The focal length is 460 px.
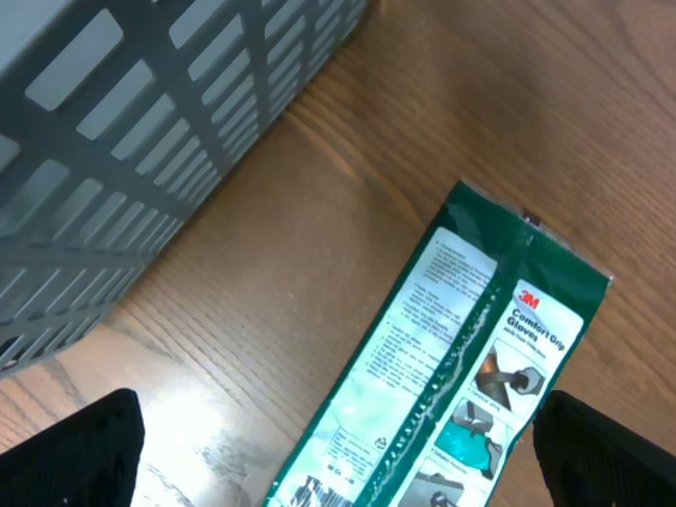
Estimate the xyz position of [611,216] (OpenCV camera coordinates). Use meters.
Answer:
(0.213, -0.029, 0.355)

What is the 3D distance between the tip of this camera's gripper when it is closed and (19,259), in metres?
0.116

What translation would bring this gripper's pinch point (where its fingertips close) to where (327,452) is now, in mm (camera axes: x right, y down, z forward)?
(-6, 103, 218)

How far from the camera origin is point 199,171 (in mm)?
235

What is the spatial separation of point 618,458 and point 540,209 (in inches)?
12.30

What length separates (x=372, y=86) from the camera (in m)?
0.354

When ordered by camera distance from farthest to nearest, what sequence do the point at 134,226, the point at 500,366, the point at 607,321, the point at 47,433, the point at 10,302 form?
the point at 607,321 > the point at 500,366 > the point at 134,226 > the point at 10,302 > the point at 47,433

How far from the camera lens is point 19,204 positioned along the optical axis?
123mm

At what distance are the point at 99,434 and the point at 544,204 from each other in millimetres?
347

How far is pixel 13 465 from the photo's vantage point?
0.203 ft

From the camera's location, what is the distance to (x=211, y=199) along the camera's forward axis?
1.111 ft

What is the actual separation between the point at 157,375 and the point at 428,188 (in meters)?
0.242

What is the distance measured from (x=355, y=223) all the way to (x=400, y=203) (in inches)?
1.47

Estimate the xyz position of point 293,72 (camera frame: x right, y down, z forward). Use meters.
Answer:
(-0.025, -0.100, 0.253)

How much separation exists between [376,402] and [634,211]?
249mm

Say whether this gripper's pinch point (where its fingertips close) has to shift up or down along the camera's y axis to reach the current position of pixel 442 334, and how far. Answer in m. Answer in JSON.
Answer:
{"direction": "down", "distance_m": 0.024}

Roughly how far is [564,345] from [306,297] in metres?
0.192

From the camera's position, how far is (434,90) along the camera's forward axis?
0.357 meters

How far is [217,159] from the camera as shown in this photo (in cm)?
24.9

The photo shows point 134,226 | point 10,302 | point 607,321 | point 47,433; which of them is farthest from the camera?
point 607,321

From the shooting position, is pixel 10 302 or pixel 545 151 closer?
pixel 10 302

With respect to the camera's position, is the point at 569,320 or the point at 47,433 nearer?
the point at 47,433

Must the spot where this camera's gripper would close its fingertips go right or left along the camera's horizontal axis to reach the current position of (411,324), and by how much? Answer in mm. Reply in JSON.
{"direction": "right", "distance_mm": 54}

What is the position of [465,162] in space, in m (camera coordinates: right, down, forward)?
(0.098, -0.070, 0.352)

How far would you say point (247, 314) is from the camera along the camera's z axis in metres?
0.331

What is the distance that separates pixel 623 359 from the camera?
34.4 centimetres
